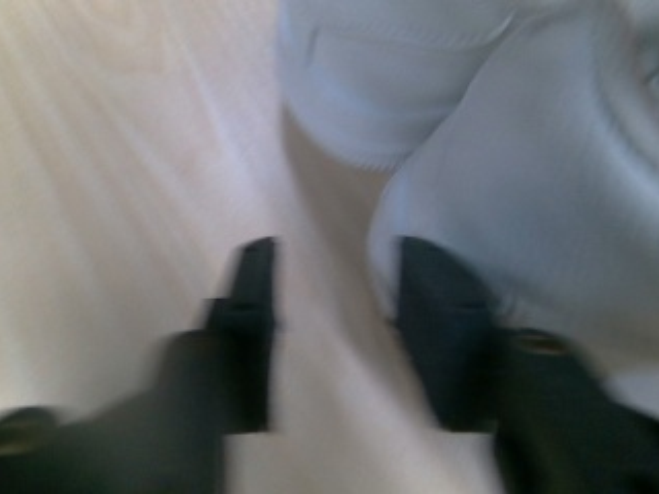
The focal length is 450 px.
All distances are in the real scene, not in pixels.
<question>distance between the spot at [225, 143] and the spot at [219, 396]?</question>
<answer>14.7 cm.</answer>
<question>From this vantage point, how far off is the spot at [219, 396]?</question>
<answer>6.0 cm.</answer>
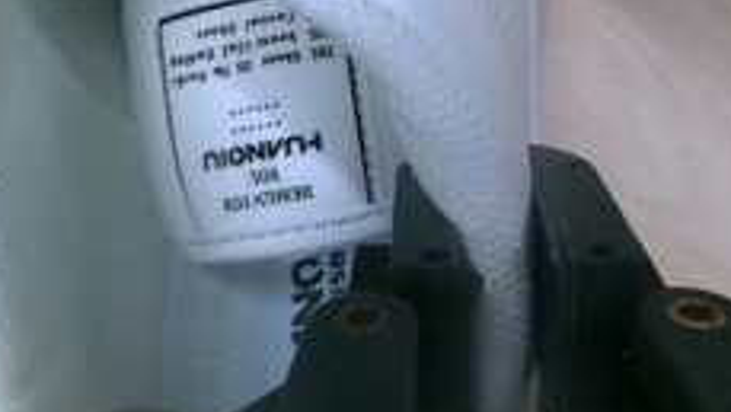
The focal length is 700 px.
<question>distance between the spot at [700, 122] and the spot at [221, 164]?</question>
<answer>12.9 cm.</answer>
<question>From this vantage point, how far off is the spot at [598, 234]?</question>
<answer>8.0 cm.</answer>
